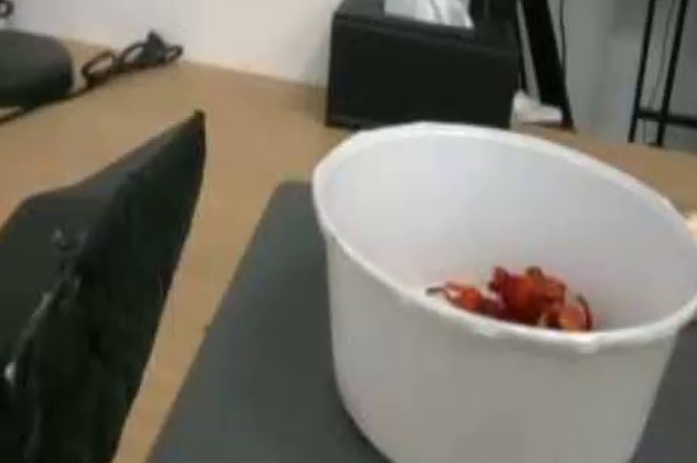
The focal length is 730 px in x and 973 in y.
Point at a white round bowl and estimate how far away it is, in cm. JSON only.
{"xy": [506, 415], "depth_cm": 34.6}
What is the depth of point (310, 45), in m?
0.895
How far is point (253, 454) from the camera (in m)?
0.384
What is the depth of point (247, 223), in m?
0.591
